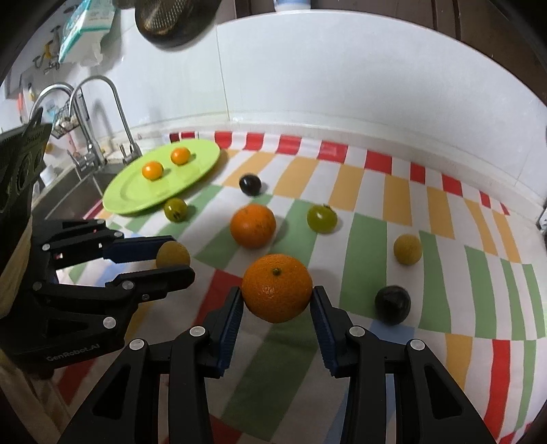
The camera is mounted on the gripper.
Prompt: Counting pixel columns from the left edge, does the dark fruit located at <392, 301> come after the middle column?
Response: yes

Prompt: Which side of the frame, left or right, would you cut away to lose the small yellow-green fruit located at <407, 247> while keeping the green fruit located at <321, 218>?
Response: right

Prompt: Looking at a see-through print of this image from behind, is the small yellow-green fruit located at <407, 247> to the left or right of the green fruit located at <321, 218>?
Response: left

Prompt: If you swept your gaze across the photo from one side edge to the other, which edge, right or left, should you start from to reach the lime-green plate located at <130, 193> as early as possible?
Response: left

Prompt: Leaving out the nearer of the green fruit located at <321, 218> and the dark fruit located at <392, 301> to the camera, is the green fruit located at <321, 218> the one left?
Response: yes

